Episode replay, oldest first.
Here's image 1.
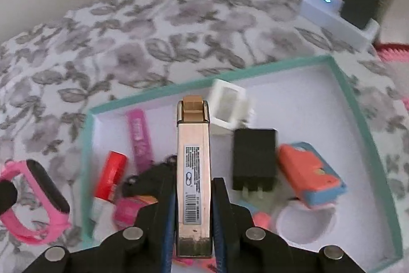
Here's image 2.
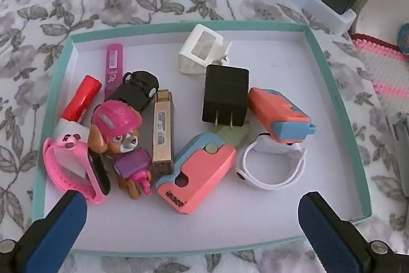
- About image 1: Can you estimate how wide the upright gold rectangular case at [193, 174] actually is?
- 1.5 cm
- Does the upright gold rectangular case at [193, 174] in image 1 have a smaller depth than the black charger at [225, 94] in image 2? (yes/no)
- yes
